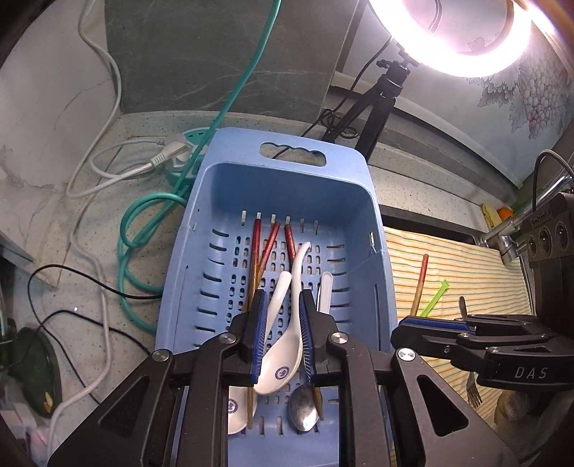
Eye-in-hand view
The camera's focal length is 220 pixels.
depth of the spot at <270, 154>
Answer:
22.5 cm.
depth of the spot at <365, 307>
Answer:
19.5 cm.
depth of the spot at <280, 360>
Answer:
18.0 cm.
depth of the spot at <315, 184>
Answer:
22.3 cm.
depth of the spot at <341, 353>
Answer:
7.2 cm.
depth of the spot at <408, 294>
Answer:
22.4 cm.
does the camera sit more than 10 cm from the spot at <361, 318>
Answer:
Yes.
